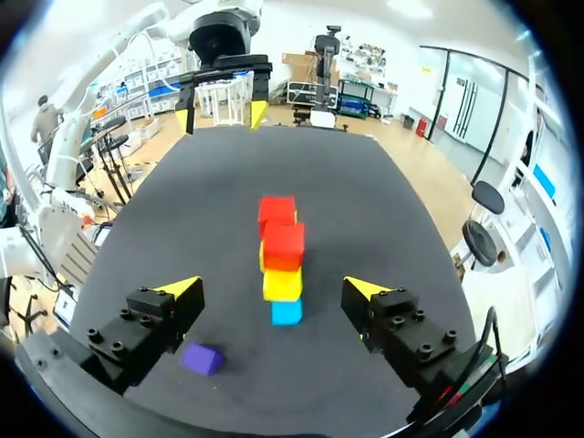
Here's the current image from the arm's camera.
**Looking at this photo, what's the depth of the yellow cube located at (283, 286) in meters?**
0.149 m

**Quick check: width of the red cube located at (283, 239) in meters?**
0.029 m

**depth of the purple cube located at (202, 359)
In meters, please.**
0.138 m

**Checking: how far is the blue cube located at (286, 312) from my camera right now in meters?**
0.183 m

